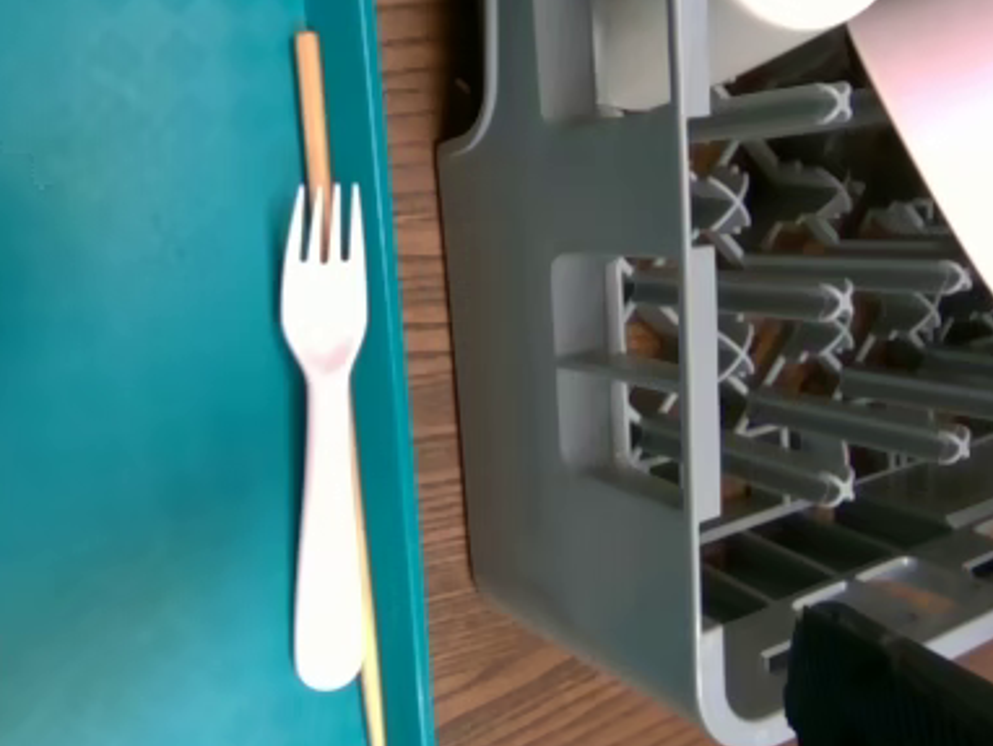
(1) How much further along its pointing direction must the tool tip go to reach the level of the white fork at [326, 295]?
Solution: Approx. 158 millimeters.
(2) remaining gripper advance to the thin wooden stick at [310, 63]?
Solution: Approx. 185 millimeters.
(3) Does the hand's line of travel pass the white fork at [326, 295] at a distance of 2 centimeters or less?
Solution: Nope.
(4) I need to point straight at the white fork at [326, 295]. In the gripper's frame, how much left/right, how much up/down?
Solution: 19 millimeters to the left, then 27 millimeters down.
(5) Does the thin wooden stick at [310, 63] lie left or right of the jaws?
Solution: Left.
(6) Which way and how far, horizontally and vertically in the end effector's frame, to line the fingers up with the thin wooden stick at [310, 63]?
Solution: 23 millimeters to the left, then 35 millimeters up.
